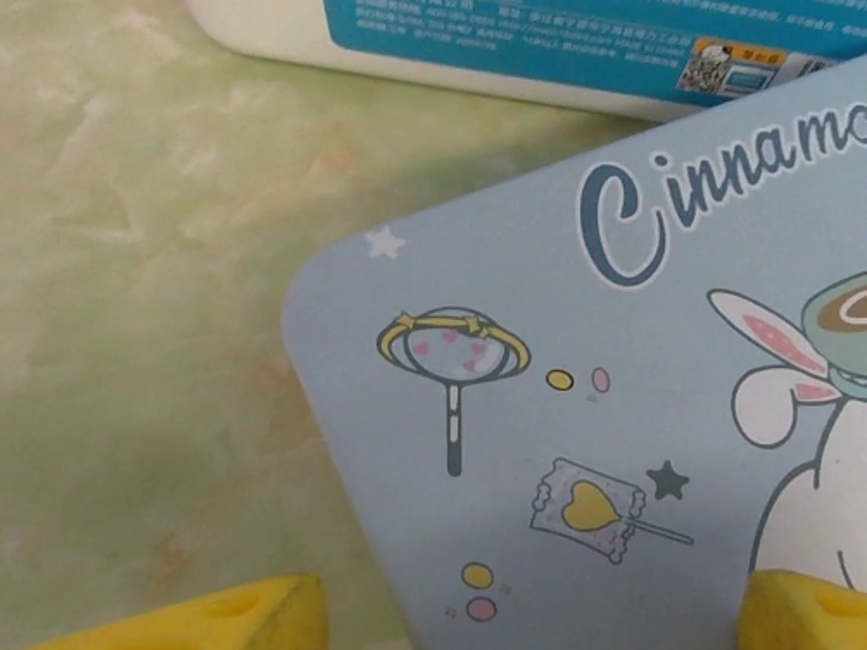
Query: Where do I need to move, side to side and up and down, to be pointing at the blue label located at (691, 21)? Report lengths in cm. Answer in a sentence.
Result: In its own frame, the gripper should go toward the blue label located at (691, 21) by 4.0 cm right and 6.2 cm up.
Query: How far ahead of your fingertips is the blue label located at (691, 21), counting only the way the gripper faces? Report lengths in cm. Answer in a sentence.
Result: The approach depth from the fingertips to the blue label located at (691, 21) is about 12.7 cm.
